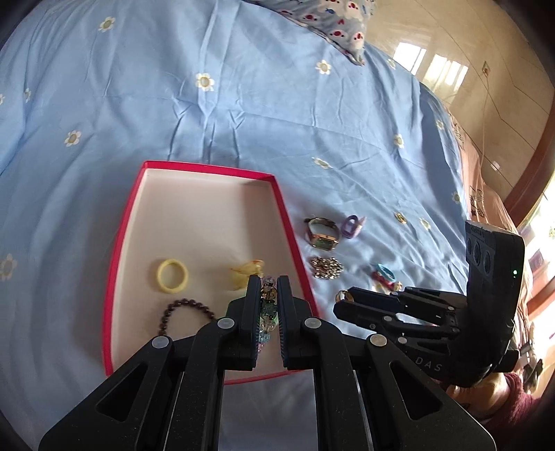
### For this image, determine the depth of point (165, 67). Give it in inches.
It's 12.6 in away.

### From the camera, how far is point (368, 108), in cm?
Depth: 51.1 cm.

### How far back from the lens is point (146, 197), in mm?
The camera is 263 mm from point (146, 197).

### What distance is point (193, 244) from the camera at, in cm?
24.8 cm, roughly.

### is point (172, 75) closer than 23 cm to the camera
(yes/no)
No.

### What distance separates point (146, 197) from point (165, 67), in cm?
About 30.9 cm, straight-line.

